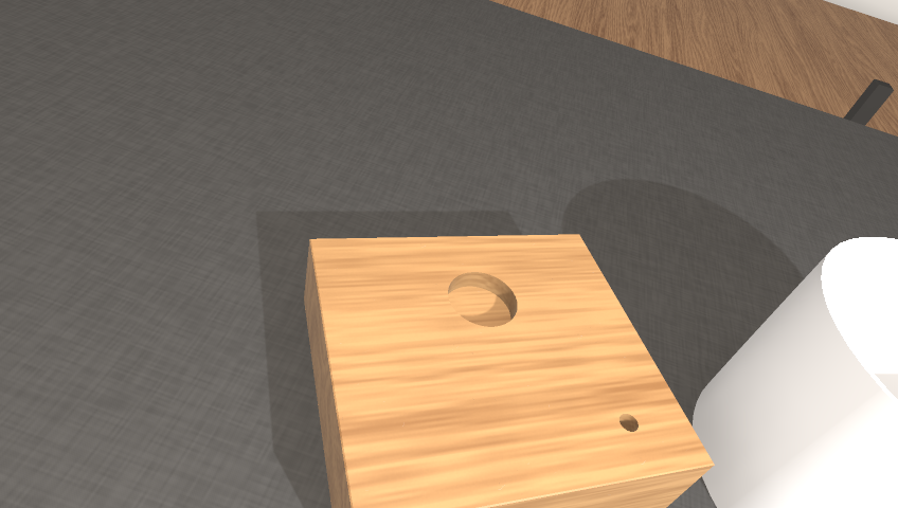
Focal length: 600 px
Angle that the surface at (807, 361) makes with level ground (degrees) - 90°
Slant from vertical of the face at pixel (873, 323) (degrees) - 0°
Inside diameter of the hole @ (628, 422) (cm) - 0.8 cm
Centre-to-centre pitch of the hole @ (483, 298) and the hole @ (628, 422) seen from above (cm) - 7.7 cm
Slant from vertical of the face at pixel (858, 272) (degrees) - 0°
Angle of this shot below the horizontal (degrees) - 42°
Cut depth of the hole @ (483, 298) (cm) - 1.0 cm
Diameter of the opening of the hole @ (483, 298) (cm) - 3.1 cm
